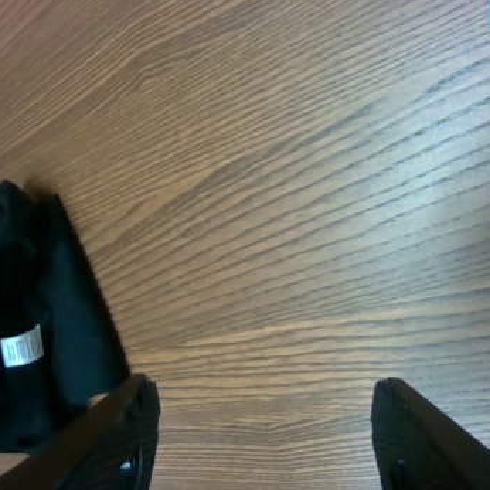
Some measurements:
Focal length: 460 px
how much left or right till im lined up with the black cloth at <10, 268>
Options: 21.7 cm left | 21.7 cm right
21.7 cm left

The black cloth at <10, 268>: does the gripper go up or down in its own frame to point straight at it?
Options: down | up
down

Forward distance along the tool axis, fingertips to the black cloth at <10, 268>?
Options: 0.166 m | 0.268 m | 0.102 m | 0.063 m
0.268 m

